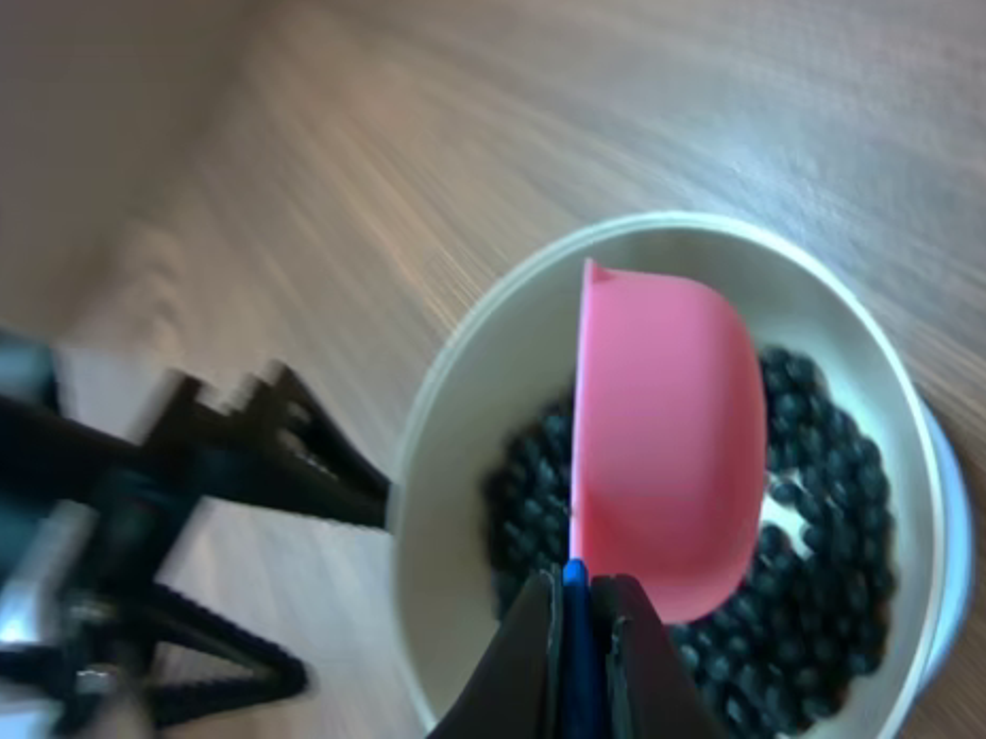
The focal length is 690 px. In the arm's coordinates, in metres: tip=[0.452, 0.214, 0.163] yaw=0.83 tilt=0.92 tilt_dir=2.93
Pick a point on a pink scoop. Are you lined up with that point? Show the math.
Pink scoop: pixel (670, 413)
Where the gripper would land if lowered straight down: (692, 604)
Error right in the image: about 0.002 m
Error up in the image: about 0.033 m
Image right, in the arm's axes = (cos(yaw), sin(yaw)) = (cos(0.83), sin(0.83)) = (0.675, 0.738)
Image up, in the arm's axes = (-sin(yaw), cos(yaw)) = (-0.738, 0.675)
Move = error right * image right + error up * image up = 0.002 * (0.675, 0.738) + 0.033 * (-0.738, 0.675) = (-0.023, 0.024) m
Goal = tip + move = (0.452, 0.214) + (-0.023, 0.024) = (0.429, 0.238) m
Length of the move = sqrt((-0.023)^2 + 0.024^2) = 0.033 m
Lined up (within 0.02 m)? 0.033 >= 0.02, so no
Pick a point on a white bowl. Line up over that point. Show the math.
White bowl: pixel (500, 370)
Where the gripper would land if lowered straight down: (692, 604)
Error right in the image: about -0.095 m
Error up in the image: about 0.074 m
Image right, in the arm's axes = (cos(yaw), sin(yaw)) = (cos(0.83), sin(0.83)) = (0.675, 0.738)
Image up, in the arm's axes = (-sin(yaw), cos(yaw)) = (-0.738, 0.675)
Move = error right * image right + error up * image up = -0.095 * (0.675, 0.738) + 0.074 * (-0.738, 0.675) = (-0.119, -0.020) m
Goal = tip + move = (0.452, 0.214) + (-0.119, -0.020) = (0.333, 0.194) m
Length of the move = sqrt((-0.119)^2 + (-0.020)^2) = 0.121 m
Lined up before moving (within 0.02 m)? 0.121 >= 0.02, so no
